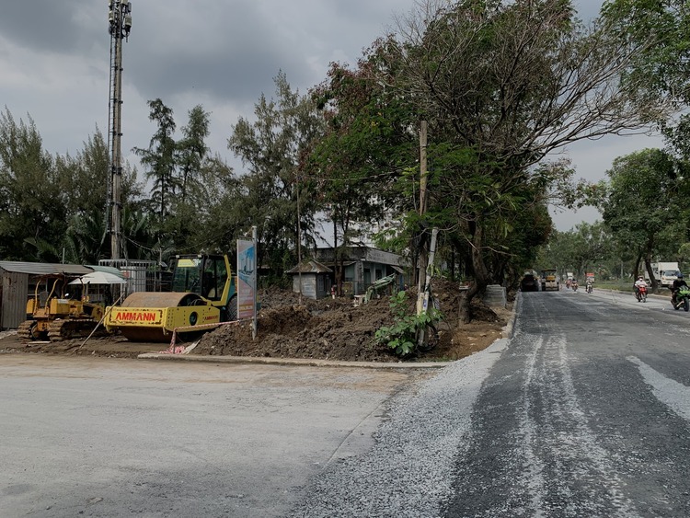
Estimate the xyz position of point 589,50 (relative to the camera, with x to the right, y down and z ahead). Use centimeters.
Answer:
(701, -600, 1427)

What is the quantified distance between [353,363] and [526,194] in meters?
10.1

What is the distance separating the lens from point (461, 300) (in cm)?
1731

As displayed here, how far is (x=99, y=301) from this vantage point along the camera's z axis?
21.1m

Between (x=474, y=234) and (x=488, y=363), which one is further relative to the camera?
(x=474, y=234)

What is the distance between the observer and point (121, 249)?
85.5 ft

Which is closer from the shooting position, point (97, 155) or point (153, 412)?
point (153, 412)

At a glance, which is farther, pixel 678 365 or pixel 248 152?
pixel 248 152

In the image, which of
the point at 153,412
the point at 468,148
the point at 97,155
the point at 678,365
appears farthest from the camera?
the point at 97,155

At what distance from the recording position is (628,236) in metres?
35.2

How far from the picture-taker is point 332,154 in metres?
16.2

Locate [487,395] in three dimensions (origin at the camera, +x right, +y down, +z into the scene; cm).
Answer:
(197, 189, 689)

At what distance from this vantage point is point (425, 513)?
351 cm

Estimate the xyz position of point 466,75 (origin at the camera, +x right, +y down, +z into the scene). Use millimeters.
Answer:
(3650, -5483, 14875)

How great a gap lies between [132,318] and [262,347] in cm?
428

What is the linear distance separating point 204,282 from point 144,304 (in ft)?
6.45

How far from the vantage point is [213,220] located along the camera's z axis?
115ft

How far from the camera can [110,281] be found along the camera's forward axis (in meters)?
16.2

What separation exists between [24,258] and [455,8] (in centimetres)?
3201

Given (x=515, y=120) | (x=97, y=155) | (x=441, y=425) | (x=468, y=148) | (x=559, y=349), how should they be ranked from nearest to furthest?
(x=441, y=425)
(x=559, y=349)
(x=468, y=148)
(x=515, y=120)
(x=97, y=155)

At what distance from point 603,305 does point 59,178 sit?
113ft

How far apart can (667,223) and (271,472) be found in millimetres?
36834

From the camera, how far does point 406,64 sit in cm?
1485
